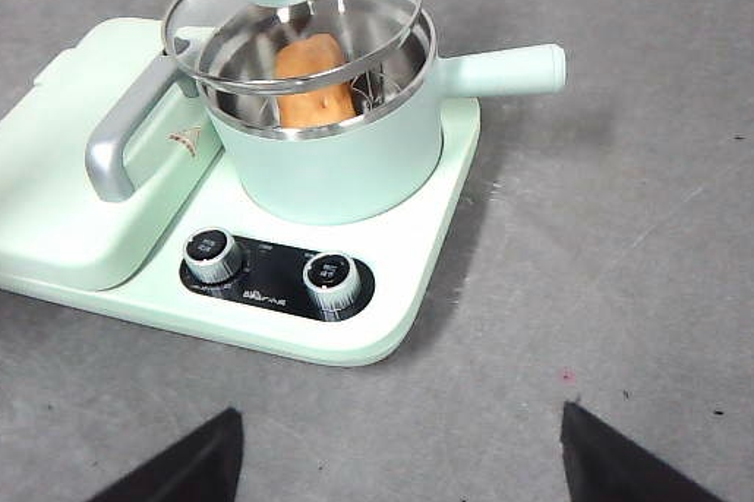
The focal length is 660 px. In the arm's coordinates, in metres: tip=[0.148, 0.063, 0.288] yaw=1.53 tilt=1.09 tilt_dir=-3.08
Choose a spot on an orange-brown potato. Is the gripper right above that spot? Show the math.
Orange-brown potato: at (312, 109)
Where the gripper would land: below the image
Gap right in the image ≈ -0.079 m
Gap up in the image ≈ 0.286 m
Image right, in the arm's axes = (cos(yaw), sin(yaw)) = (cos(1.53), sin(1.53)) = (0.041, 0.999)
Image up, in the arm's axes = (-sin(yaw), cos(yaw)) = (-0.999, 0.041)
Move = gap right * image right + gap up * image up = -0.079 * (0.041, 0.999) + 0.286 * (-0.999, 0.041) = (-0.289, -0.067) m
Target = tip + move = (0.148, 0.063) + (-0.289, -0.067) = (-0.141, -0.004) m
Length of the move = sqrt((-0.289)^2 + (-0.067)^2) = 0.297 m
Lined up (within 0.02 m)? 0.297 >= 0.02, so no
